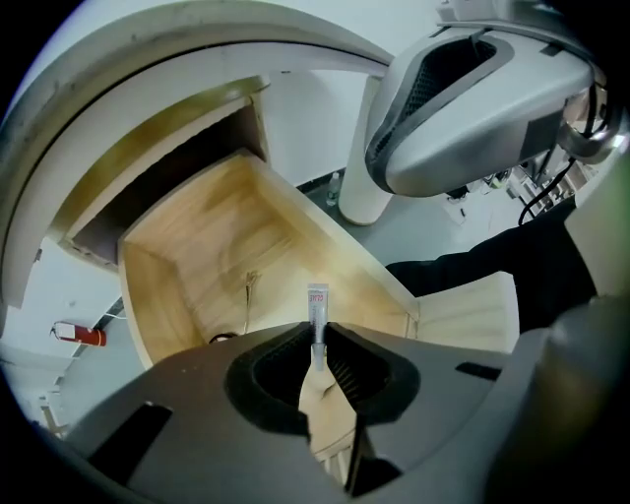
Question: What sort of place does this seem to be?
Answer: It looks like an indoor room with a grey floor, perhaps a lab or workshop.

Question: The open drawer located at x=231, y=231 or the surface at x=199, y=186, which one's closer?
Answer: The surface at x=199, y=186.

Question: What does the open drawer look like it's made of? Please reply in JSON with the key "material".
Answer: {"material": "wood"}

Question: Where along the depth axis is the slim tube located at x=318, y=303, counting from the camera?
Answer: 104mm.

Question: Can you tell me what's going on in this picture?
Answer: A robot gripper holds a small, slim, pale tube with reddish lettering above an open wooden drawer.

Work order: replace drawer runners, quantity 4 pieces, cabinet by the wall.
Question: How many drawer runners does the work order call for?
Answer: 4 pieces

